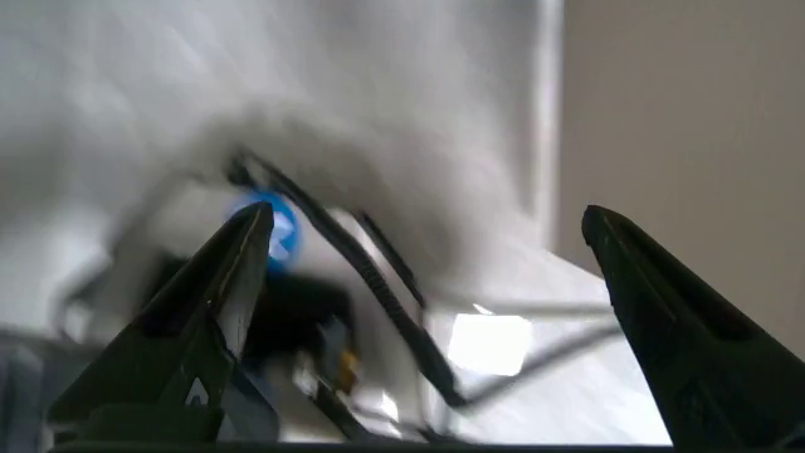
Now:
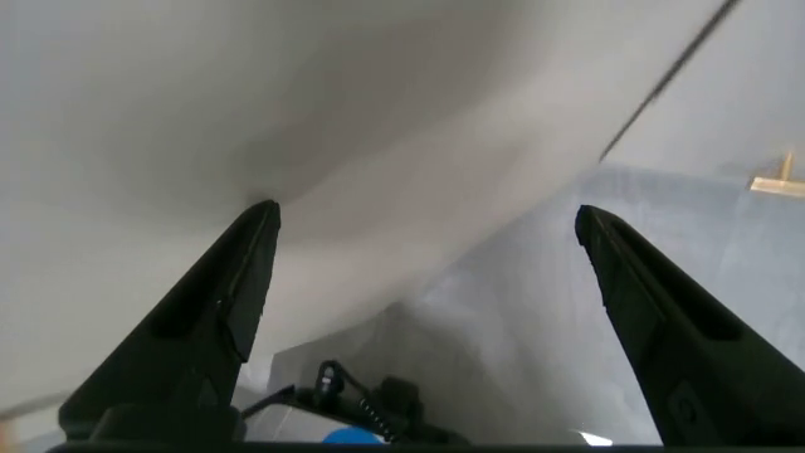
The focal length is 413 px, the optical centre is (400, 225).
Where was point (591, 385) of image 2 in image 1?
[545, 202]
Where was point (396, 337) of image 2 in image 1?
[373, 175]
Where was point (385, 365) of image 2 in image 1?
[363, 201]
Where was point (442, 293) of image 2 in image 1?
[415, 130]
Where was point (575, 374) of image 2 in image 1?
[532, 194]
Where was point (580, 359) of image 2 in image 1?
[537, 181]
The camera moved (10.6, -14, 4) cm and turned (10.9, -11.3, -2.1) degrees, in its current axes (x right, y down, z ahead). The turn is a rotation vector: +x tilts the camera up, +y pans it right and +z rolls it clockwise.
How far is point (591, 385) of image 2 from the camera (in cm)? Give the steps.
Match in image 1: (545, 202)
Lens distortion: small
Without the rotation = (545, 202) rotated by (-10.9, 11.3, 2.1) degrees = (646, 290)
Shift in y = 290 - 385 = -95 px
Pixels from centre = 290 - 225 = 65 px
Depth = (focal length * move down - pixels from centre * move ahead) / shift = (413 * (-14) - 65 * 4) / (-95) = (-5782 - 260) / (-95) = -6042 / (-95) = 63.6 cm
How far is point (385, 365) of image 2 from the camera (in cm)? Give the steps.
Match in image 1: (363, 201)
Lens distortion: small
Without the rotation = (363, 201) rotated by (-10.9, 11.3, 2.1) degrees = (444, 280)
Shift in y = 280 - 365 = -85 px
Pixels from centre = 280 - 225 = 55 px
Depth = (focal length * move down - pixels from centre * move ahead) / shift = (413 * (-14) - 55 * 4) / (-85) = (-5782 - 220) / (-85) = -6002 / (-85) = 70.6 cm
